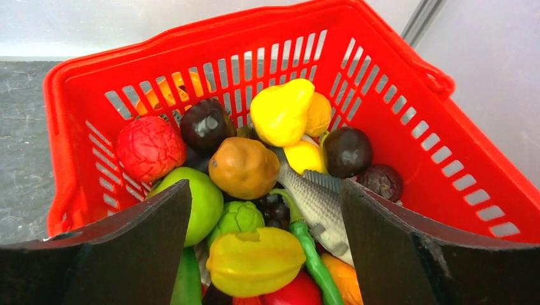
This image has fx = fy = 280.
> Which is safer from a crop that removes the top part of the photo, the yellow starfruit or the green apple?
the yellow starfruit
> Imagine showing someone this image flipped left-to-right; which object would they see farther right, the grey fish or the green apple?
the green apple
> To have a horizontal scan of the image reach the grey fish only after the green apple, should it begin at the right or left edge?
left
